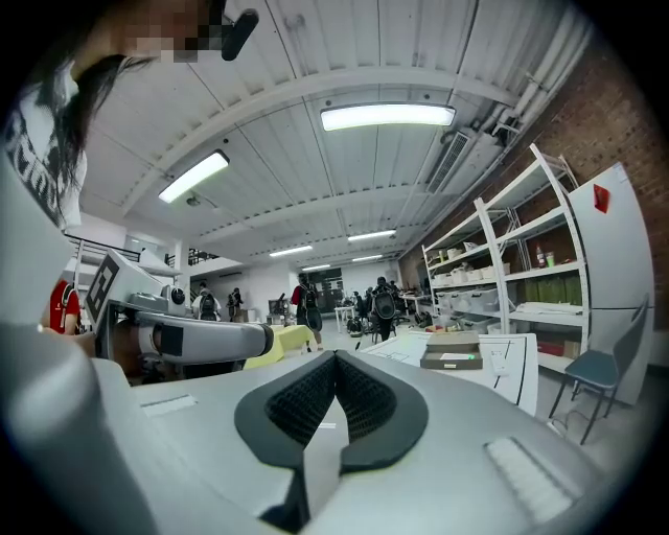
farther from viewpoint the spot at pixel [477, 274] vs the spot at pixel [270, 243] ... the spot at pixel [270, 243]
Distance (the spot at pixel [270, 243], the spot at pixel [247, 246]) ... 2ft
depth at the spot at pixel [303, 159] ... 6ft
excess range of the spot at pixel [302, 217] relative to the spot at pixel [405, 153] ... 5ft
